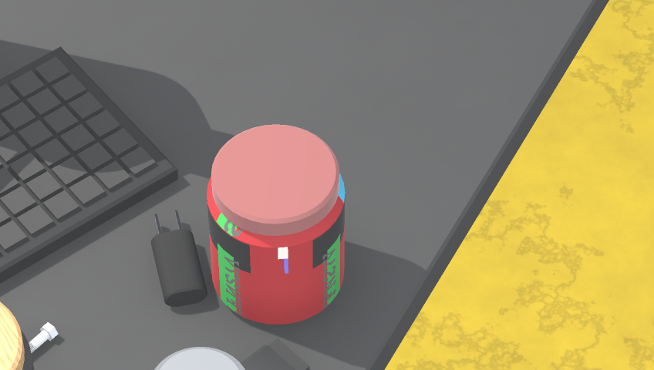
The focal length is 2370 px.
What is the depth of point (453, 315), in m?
2.382
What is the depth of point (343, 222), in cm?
138.1
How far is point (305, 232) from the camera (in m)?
1.349
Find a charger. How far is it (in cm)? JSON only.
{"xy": [178, 266], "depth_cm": 141.9}
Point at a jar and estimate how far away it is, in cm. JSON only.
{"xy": [276, 224], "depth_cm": 133.5}
